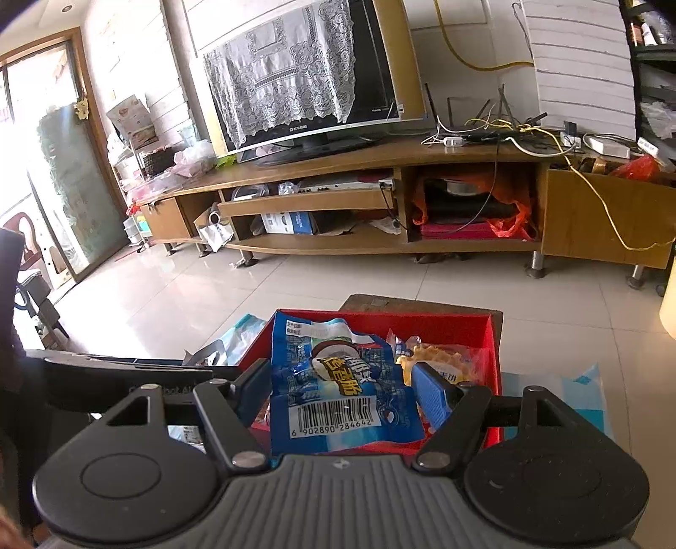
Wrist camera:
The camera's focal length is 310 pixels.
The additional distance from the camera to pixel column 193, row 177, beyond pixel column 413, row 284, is 35.4 centimeters.
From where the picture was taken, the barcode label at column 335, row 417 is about 11.7 centimeters away.
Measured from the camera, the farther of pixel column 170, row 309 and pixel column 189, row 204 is pixel column 189, row 204.
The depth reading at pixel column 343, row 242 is 103.1 centimeters.
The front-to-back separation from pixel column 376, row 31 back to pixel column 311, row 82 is 18.8 centimeters.
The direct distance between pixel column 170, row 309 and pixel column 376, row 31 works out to 130.0 centimeters.
